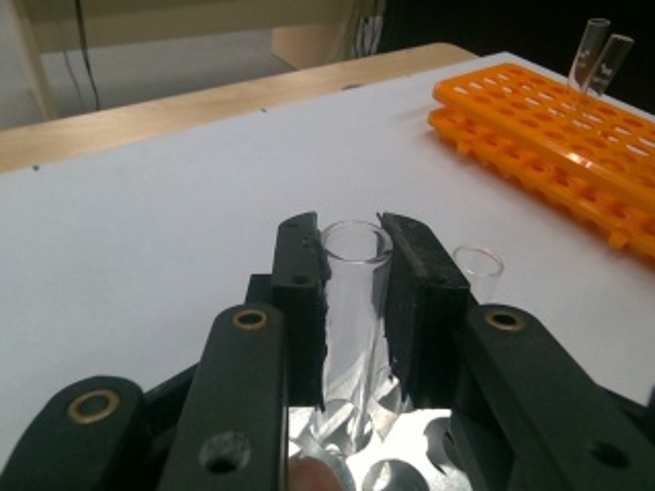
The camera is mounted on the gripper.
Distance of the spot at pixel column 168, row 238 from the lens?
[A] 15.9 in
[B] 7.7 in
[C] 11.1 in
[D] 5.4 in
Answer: C
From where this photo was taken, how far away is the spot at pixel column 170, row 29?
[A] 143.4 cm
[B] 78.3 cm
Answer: A
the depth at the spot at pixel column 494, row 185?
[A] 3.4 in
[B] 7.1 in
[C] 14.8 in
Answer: C
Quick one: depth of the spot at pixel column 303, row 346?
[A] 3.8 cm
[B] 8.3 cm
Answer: B
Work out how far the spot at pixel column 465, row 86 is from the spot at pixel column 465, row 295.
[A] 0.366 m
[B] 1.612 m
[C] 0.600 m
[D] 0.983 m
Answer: A
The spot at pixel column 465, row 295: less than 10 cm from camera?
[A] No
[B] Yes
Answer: B
